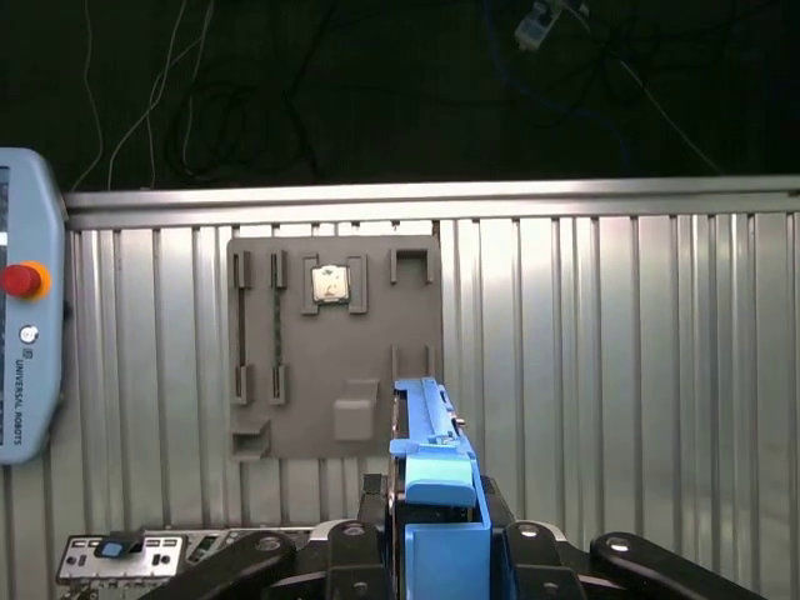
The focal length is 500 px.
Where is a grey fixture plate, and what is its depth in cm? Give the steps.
Location: (331, 351)
Edges: (330, 237), (337, 458)
Span in pixels = sqrt((337 - 330)^2 + (458 - 237)^2) = 221 px
Actual span ≈ 21.8 cm
Distance = focal length * actual span / span in pixels = 500 * 21.8 / 221 = 49.3 cm
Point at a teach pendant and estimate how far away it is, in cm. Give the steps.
Location: (25, 314)
Edges: (33, 151), (33, 456)
Span in pixels = 456 - 151 = 305 px
Actual span ≈ 28.5 cm
Distance = focal length * actual span / span in pixels = 500 * 28.5 / 305 = 46.7 cm
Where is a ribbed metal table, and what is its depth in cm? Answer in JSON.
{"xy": [600, 376], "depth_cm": 49.8}
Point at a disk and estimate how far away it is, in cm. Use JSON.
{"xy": [434, 466], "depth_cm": 12.9}
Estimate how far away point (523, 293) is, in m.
0.50
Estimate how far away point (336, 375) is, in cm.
48.5
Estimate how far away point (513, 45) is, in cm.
131.4
